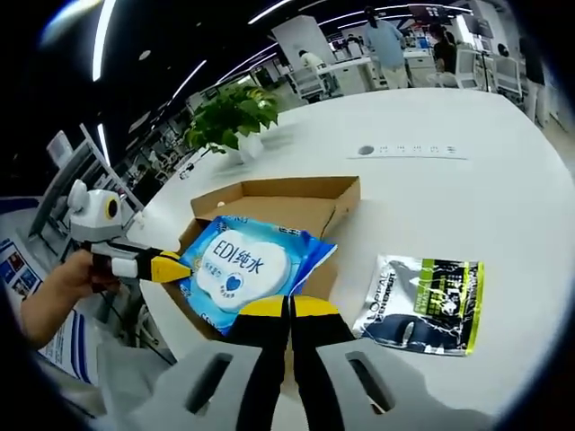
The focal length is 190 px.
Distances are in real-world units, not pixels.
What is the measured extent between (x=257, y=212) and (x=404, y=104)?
638 mm

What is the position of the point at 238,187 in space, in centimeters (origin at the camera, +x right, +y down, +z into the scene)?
(-12.6, -6.4, 46.5)

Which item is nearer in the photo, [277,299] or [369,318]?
[277,299]

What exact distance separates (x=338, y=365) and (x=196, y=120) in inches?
26.82

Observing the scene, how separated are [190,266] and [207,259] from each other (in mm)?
34

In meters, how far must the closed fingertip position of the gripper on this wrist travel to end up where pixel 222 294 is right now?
0.072

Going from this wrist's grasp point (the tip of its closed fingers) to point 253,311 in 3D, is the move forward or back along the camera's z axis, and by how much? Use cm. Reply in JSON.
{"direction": "back", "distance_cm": 4.1}

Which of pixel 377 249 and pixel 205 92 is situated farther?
pixel 205 92

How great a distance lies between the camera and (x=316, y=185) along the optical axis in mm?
347

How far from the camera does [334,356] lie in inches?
1.98

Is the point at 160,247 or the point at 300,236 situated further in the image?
the point at 160,247

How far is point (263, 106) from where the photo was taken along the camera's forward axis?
58.9cm

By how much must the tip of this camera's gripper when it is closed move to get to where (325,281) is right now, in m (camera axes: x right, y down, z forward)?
(0.034, 0.029, 0.091)

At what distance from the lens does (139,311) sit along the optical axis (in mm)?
1354

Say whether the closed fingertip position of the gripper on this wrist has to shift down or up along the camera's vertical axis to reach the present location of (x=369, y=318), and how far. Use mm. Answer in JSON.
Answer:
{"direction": "down", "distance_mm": 70}

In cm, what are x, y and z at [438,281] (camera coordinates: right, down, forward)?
(18.5, 8.5, 16.7)

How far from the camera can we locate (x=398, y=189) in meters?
0.295

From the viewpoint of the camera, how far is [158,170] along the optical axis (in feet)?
15.330

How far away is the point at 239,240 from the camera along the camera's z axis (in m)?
0.186

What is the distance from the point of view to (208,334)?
174mm

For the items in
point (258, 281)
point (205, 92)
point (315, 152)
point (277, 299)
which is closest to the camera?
point (277, 299)

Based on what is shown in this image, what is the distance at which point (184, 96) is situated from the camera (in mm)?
4725

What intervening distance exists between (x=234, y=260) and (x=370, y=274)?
175 millimetres

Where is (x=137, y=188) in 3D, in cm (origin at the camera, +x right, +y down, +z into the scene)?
(-214.3, -34.6, 206.0)

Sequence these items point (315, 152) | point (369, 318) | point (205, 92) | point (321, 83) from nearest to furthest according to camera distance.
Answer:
1. point (369, 318)
2. point (315, 152)
3. point (321, 83)
4. point (205, 92)

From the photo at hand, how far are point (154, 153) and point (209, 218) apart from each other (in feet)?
21.336

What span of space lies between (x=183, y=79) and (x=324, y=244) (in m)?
6.547
